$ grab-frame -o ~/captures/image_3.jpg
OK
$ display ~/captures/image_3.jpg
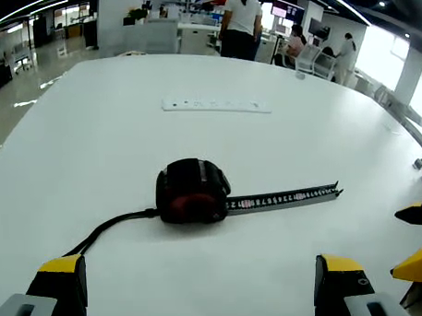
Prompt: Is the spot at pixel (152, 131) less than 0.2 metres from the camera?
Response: no

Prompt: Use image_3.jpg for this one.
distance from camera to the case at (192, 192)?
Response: around 0.200 metres

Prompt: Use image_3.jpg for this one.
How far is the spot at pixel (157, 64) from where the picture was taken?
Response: around 0.736 metres

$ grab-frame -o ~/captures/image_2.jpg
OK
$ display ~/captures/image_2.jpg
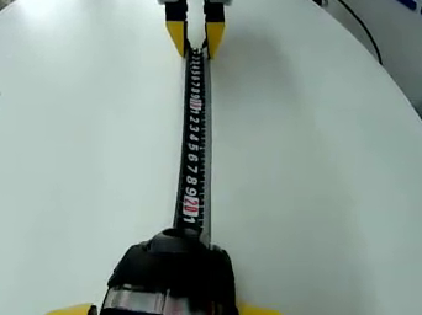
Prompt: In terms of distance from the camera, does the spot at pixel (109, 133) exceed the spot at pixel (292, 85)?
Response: no

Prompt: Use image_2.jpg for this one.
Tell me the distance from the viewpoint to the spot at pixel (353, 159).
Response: around 0.208 metres

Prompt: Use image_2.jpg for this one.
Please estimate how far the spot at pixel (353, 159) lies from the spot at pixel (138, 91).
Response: around 0.218 metres

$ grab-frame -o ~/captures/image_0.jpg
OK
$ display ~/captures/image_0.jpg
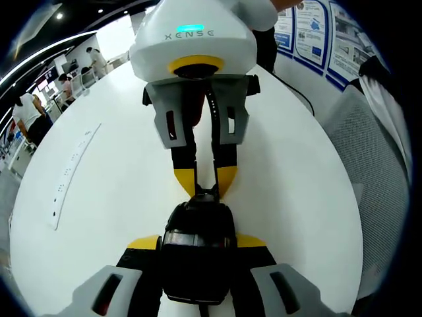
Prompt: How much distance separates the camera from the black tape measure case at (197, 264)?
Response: around 0.059 metres

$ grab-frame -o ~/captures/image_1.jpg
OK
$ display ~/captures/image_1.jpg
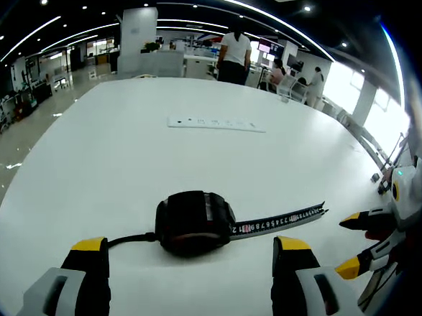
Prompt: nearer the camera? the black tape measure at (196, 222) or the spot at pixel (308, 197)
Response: the black tape measure at (196, 222)

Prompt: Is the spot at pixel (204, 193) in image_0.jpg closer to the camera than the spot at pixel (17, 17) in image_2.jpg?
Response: yes

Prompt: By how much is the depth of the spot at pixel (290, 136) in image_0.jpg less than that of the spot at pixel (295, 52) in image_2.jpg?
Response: 0.102 metres

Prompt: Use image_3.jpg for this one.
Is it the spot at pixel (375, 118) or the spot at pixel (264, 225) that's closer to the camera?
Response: the spot at pixel (264, 225)

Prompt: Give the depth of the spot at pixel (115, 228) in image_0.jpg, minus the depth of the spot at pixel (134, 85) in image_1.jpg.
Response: -0.482 metres

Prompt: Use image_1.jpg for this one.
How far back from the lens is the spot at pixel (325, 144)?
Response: around 0.551 metres

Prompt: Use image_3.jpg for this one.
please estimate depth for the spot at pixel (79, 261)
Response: around 0.075 metres

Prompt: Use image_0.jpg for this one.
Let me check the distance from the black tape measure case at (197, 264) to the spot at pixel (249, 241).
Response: around 0.044 metres

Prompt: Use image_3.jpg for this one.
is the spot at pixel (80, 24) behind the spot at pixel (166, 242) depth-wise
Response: yes

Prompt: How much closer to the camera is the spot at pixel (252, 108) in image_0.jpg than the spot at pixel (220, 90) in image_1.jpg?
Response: 0.454 metres

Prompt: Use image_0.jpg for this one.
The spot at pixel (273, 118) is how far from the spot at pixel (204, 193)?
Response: around 0.214 metres

